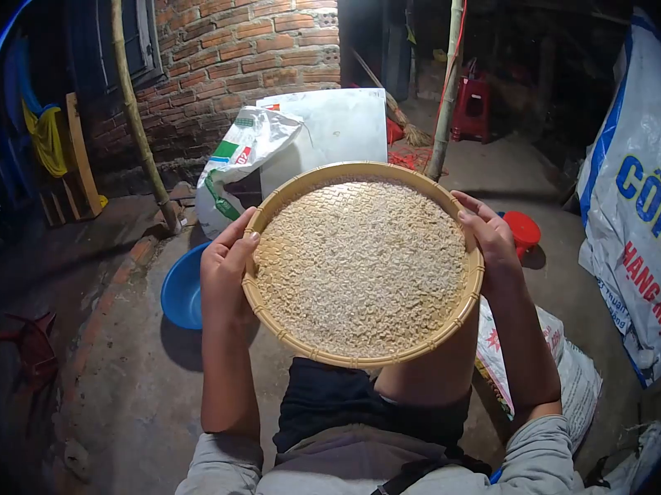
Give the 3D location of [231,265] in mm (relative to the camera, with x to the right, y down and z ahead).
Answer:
(-99, 18, 242)

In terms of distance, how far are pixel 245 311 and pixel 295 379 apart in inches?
11.31

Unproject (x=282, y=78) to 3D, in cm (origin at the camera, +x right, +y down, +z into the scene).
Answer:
(-23.3, -82.1, 102.4)

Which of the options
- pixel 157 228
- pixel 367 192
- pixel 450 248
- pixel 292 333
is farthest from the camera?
pixel 157 228

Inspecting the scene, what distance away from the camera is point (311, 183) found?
352 millimetres

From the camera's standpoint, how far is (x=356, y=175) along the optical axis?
354 millimetres

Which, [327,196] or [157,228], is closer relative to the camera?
[327,196]

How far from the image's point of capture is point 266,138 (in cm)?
93.6

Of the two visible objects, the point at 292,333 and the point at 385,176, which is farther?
the point at 385,176

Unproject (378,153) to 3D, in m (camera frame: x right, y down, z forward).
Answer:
(0.217, -0.423, 1.080)

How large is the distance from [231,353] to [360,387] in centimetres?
28.6

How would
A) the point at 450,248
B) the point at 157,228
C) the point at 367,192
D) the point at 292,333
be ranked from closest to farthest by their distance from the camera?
the point at 292,333 → the point at 450,248 → the point at 367,192 → the point at 157,228

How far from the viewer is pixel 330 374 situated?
44.9cm

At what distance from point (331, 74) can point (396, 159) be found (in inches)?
27.31

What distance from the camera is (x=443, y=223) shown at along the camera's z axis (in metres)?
0.293

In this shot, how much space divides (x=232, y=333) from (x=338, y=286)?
0.124 metres

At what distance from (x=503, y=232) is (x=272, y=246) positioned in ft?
0.887

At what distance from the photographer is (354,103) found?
3.420 feet

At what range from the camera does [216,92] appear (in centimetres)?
106.3

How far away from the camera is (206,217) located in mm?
1033

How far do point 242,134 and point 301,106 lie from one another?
11.98 inches

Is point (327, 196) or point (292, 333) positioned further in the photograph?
point (327, 196)

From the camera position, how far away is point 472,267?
251 millimetres
